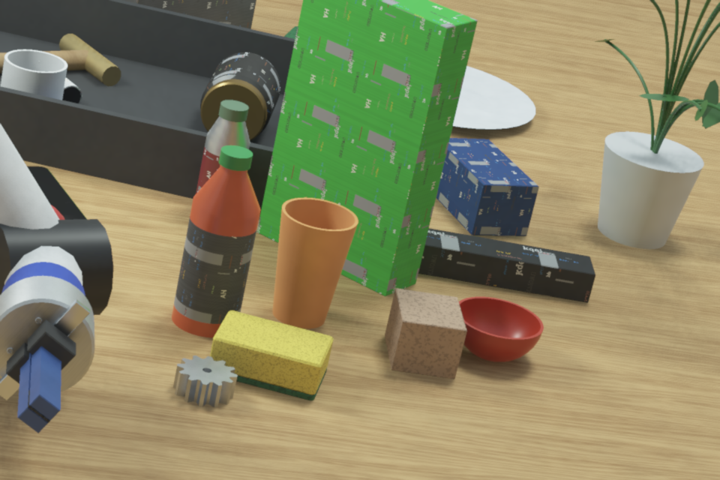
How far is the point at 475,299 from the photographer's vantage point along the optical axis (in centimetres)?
205.0

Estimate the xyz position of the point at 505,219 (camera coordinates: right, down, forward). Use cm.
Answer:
(16.5, -2.3, 230.8)

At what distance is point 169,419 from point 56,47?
36.24 inches

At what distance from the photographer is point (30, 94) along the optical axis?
7.264 ft

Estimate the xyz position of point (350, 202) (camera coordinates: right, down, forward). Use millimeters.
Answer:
(-10, -39, 2103)

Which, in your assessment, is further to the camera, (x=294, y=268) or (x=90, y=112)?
(x=90, y=112)

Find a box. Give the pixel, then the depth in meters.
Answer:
(370, 125), 2.067 meters

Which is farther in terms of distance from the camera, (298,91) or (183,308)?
(298,91)

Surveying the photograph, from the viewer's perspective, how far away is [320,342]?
1.89m

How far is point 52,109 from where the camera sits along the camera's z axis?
221.1 centimetres

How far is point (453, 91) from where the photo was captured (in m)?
2.05

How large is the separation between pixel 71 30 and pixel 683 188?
805 millimetres

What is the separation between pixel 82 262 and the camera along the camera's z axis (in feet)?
5.72

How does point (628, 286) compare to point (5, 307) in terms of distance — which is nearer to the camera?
point (5, 307)

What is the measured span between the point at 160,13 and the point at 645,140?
2.079 feet

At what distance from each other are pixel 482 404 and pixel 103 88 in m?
0.78

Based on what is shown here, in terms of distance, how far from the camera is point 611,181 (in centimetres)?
234.8

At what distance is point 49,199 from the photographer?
2.14 meters
